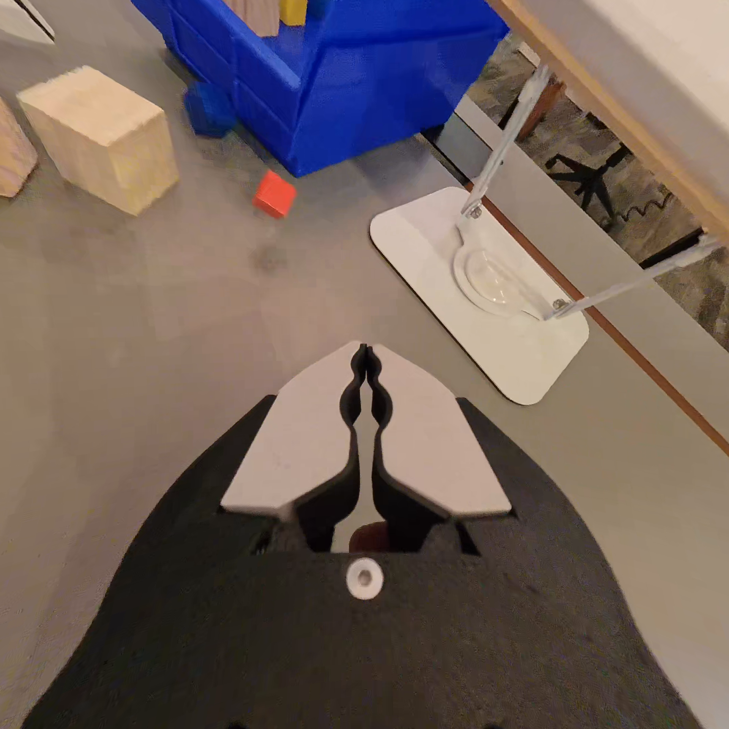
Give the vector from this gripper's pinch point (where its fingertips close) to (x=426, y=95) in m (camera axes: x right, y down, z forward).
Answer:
(0.064, -0.272, 0.172)

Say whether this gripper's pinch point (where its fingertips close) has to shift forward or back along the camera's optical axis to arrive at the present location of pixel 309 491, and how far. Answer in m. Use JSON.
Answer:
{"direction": "back", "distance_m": 0.077}

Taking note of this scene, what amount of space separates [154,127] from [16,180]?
0.297ft

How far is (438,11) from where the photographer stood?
23.3 cm

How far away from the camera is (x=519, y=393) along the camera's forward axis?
26.5 centimetres

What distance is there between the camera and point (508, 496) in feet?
0.222

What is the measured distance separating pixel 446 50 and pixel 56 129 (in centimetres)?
30.9

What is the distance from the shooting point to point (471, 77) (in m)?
0.351

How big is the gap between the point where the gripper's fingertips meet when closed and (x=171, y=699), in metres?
0.120

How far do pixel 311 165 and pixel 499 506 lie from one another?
31.3cm

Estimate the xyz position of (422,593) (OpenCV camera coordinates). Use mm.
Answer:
(9, 36, 49)

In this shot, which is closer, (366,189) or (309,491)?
(309,491)

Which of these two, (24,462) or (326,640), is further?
(24,462)

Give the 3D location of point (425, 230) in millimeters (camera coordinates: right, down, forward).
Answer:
(61, -134, 307)

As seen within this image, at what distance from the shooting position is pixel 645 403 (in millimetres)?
319

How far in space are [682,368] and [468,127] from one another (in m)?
0.413

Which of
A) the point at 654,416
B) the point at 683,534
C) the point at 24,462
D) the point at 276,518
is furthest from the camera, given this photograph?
the point at 654,416

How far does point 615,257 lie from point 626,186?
10.402 ft

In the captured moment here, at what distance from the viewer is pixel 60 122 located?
0.561 ft

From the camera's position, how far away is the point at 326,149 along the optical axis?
275 millimetres

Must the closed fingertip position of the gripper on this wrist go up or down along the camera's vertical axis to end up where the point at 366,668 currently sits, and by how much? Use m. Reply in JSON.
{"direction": "down", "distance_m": 0.049}

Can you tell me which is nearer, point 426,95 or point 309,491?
point 309,491

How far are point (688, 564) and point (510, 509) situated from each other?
1.103ft

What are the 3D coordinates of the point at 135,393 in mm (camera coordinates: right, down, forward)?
(-132, 17, 176)

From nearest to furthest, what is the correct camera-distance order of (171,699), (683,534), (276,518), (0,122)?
1. (171,699)
2. (276,518)
3. (0,122)
4. (683,534)

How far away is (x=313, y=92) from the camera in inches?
8.33

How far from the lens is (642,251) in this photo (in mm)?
2220
